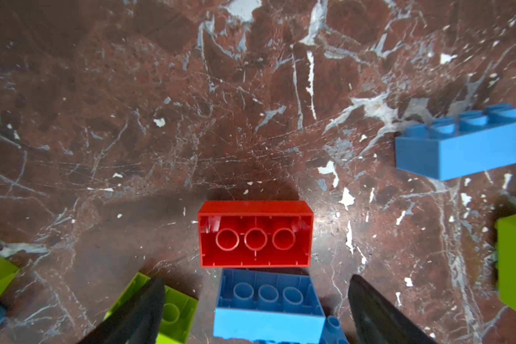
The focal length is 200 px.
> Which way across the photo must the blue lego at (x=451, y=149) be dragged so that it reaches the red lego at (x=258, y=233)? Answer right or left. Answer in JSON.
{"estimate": "left"}
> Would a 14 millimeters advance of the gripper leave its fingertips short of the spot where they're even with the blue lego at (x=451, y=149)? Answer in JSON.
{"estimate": true}
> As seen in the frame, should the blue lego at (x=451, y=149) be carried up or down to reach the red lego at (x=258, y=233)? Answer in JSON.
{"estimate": "down"}
